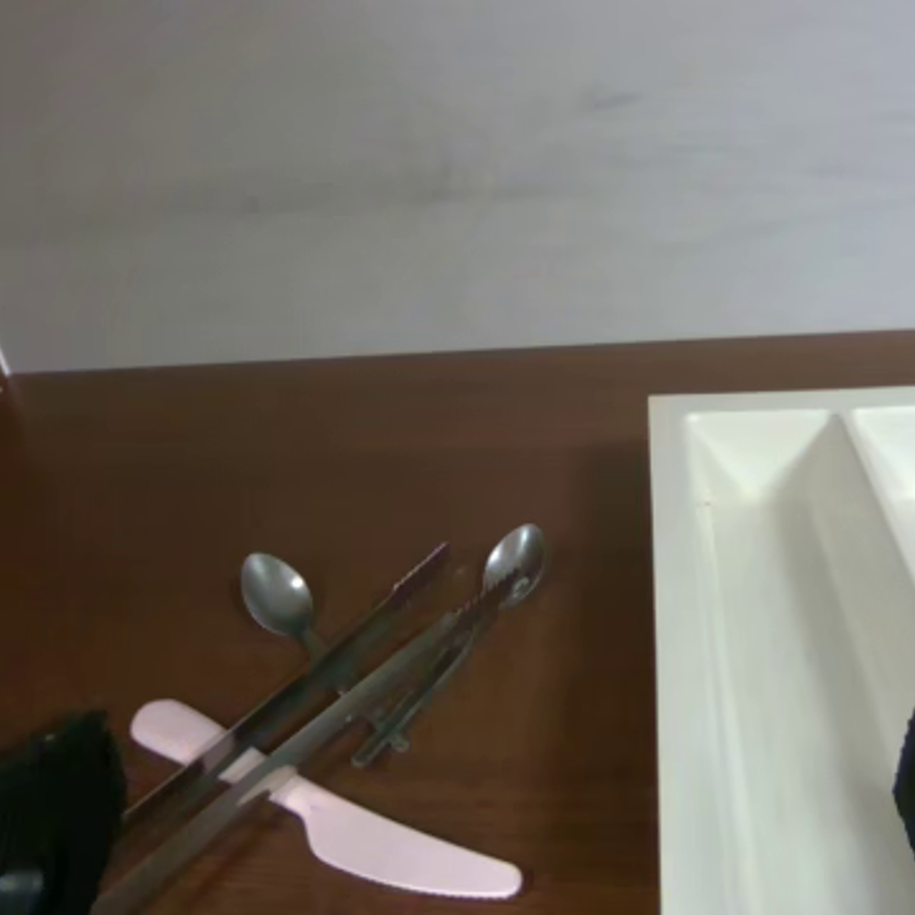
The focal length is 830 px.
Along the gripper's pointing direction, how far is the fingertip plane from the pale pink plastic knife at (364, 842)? 0.118 meters along the approach axis.
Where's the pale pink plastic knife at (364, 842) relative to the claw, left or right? I'd say left.
